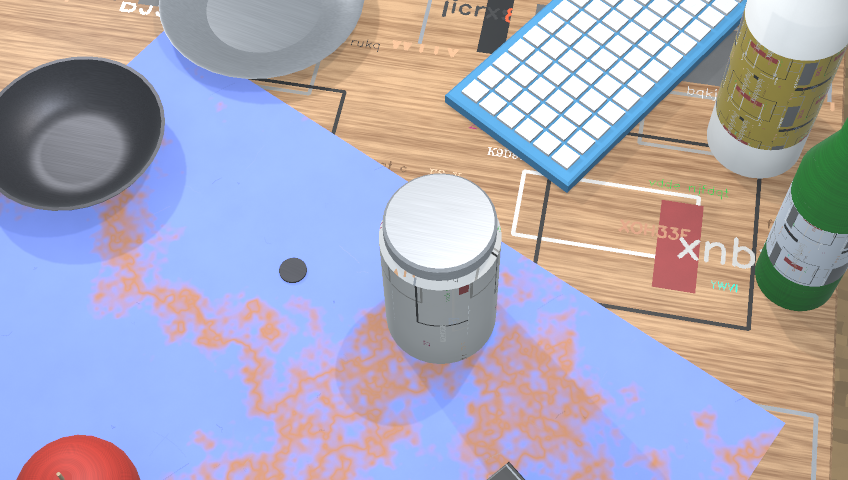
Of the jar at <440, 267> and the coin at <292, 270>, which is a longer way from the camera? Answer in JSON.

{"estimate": "coin"}

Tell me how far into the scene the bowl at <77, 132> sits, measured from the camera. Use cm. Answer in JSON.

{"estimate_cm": 101.7}

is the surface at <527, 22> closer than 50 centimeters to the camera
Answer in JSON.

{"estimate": false}

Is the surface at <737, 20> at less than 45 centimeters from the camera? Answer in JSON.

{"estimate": false}

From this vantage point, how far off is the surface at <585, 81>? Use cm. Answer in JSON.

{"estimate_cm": 102.1}

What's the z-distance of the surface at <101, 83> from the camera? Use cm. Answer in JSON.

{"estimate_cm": 102.6}

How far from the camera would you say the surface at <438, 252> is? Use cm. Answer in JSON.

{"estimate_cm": 79.9}

